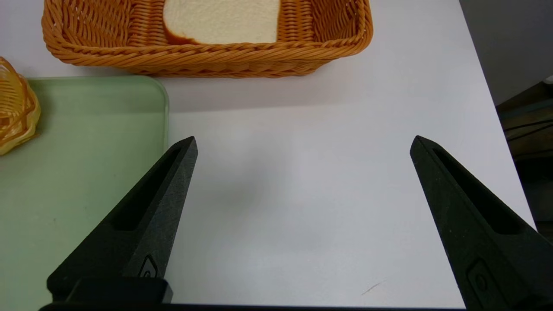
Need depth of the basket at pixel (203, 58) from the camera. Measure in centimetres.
Approx. 24.5 centimeters.

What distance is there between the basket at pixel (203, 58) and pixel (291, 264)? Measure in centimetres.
Approx. 21.2 centimeters.

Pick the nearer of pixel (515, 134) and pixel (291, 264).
Pixel (291, 264).

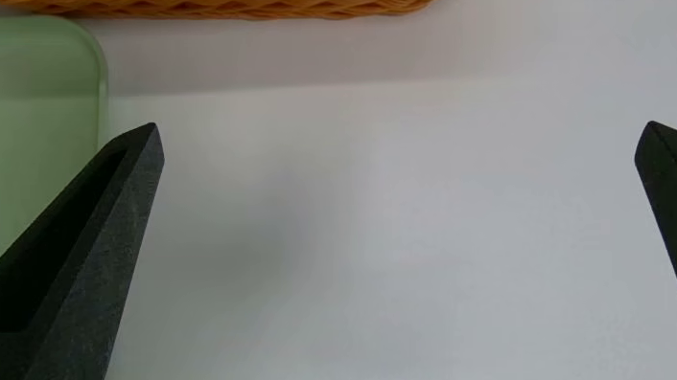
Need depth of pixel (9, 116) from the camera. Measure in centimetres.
Approx. 31.1 centimeters.

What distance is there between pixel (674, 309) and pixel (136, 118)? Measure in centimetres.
Approx. 29.0 centimeters.

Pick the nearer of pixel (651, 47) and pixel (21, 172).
Pixel (21, 172).

